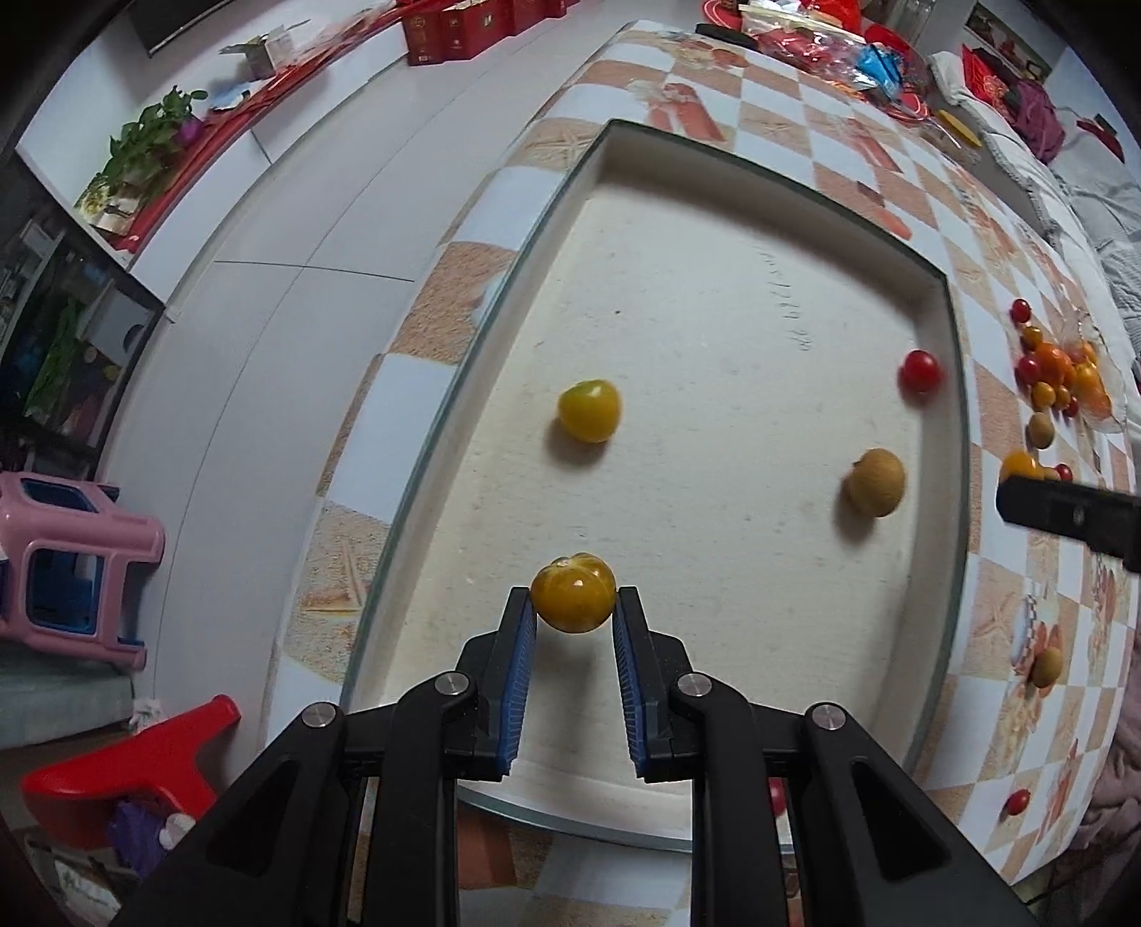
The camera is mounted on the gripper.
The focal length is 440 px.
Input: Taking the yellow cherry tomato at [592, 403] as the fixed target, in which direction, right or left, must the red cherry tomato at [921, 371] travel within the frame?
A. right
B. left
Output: B
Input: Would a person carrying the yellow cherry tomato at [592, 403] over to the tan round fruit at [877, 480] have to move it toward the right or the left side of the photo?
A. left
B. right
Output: B
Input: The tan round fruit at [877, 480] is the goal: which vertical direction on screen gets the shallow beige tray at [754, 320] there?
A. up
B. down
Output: B
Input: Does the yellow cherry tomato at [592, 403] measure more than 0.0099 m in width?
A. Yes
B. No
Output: A
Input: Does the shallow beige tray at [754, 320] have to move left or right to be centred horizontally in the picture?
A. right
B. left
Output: B
